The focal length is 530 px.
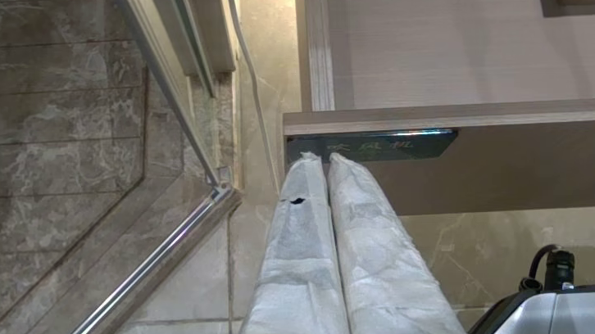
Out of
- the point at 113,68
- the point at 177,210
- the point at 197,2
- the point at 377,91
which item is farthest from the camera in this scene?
the point at 113,68

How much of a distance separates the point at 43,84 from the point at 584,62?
0.653 metres

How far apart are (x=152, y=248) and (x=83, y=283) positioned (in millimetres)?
95

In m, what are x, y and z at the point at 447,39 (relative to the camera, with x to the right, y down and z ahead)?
(0.138, -0.118, 0.509)

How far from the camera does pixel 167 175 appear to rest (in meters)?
0.690

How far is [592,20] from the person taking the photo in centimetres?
52.1

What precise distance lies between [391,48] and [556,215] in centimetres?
36.2

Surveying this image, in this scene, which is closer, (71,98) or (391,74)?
(391,74)

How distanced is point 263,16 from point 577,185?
51.2cm

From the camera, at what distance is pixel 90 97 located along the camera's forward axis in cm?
72.2

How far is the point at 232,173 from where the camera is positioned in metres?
0.680

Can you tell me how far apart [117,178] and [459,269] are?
457 mm

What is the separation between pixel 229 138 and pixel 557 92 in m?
0.384

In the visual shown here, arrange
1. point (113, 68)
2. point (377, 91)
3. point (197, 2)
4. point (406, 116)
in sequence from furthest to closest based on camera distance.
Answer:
1. point (113, 68)
2. point (197, 2)
3. point (377, 91)
4. point (406, 116)

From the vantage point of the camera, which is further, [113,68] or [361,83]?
[113,68]

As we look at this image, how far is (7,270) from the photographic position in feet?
2.103

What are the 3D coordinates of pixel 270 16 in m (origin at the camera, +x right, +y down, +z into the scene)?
(-0.041, -0.217, 0.785)

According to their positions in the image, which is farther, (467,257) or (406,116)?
(467,257)

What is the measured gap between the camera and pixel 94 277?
2.100ft

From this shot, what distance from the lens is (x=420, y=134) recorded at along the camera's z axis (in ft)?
0.967

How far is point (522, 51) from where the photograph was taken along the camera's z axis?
509 mm

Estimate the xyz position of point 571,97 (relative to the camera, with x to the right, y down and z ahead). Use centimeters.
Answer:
(25.0, -6.3, 50.1)

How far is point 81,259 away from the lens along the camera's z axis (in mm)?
651
